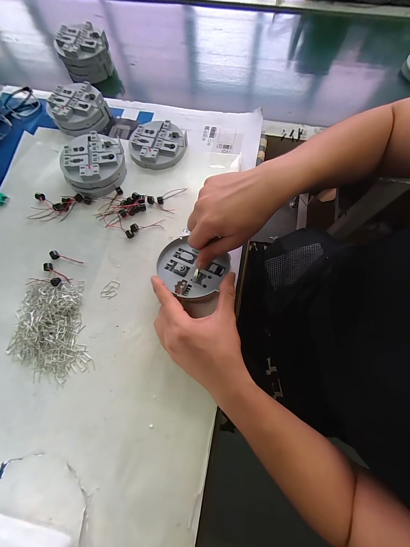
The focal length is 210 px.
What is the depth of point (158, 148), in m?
0.373
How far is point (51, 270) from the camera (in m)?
0.316
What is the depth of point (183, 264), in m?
0.287
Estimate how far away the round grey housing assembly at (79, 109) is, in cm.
40.4
